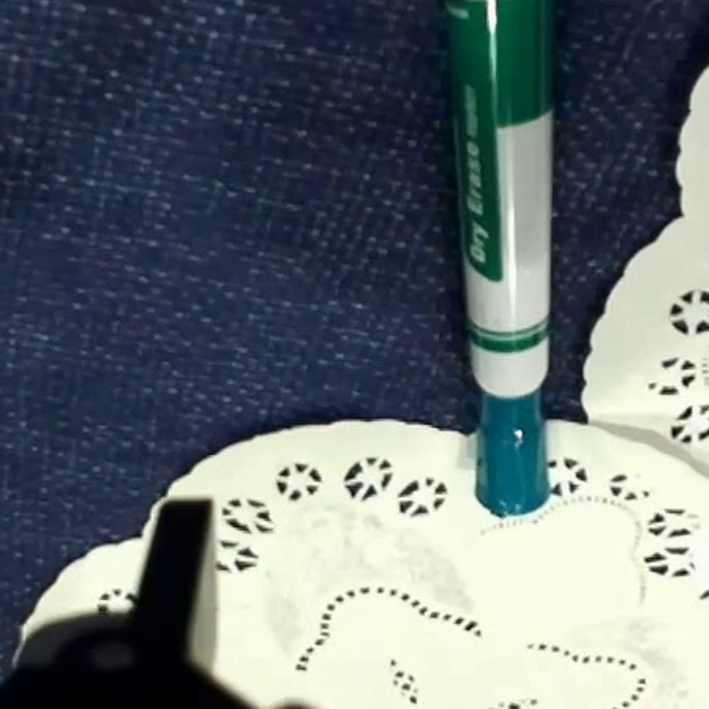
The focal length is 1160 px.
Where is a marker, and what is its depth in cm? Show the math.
Pixel: (510, 220)
Edges: (459, 216), (551, 217)
Span in pixels = √((551 - 459)² + (217 - 216)²) = 92 px
True span ≈ 1.8 cm
Depth = focal length · true span / span in pixels = 1160 · 1.8 / 92 = 22.7 cm
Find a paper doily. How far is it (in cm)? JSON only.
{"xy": [455, 615], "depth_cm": 31.5}
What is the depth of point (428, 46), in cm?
21.6
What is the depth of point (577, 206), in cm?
23.9
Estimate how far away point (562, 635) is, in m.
0.322
